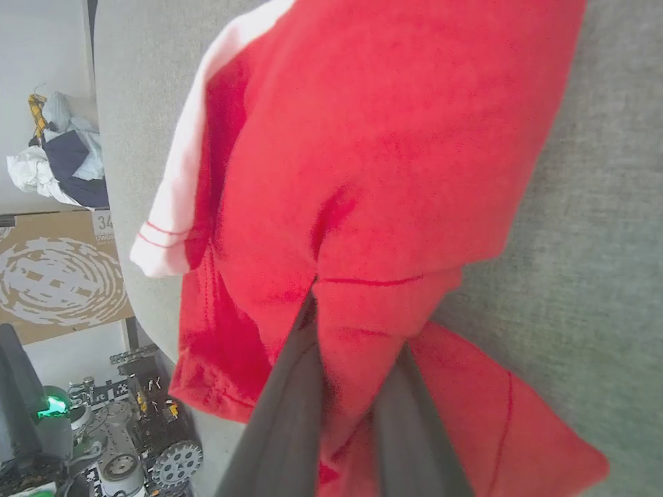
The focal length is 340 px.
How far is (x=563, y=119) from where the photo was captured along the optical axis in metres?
0.092

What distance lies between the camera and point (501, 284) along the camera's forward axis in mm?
111

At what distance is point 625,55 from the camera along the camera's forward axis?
80mm

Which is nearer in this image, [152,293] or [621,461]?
[621,461]

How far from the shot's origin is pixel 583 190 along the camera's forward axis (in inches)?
3.60

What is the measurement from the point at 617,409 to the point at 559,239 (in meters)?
0.052

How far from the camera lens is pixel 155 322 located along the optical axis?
0.378 m

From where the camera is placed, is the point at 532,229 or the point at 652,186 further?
the point at 532,229

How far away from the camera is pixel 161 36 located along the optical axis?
25.3 cm

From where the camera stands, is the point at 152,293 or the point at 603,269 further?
the point at 152,293

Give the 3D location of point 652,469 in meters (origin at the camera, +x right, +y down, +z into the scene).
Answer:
(0.091, 0.063, 0.092)

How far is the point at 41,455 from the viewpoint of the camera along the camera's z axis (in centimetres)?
23.9

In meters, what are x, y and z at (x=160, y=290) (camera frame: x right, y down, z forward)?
(-0.172, 0.042, 0.346)

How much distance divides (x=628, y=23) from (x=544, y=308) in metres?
0.078

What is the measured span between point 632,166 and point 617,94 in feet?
0.060

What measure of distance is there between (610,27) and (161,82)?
0.280 meters

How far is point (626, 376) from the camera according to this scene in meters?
0.092

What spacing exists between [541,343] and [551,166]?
0.054 metres

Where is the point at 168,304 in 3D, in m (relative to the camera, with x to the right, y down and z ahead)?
(-0.160, 0.055, 0.337)

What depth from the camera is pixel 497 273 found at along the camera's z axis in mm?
111

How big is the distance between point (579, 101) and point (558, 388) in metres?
0.085
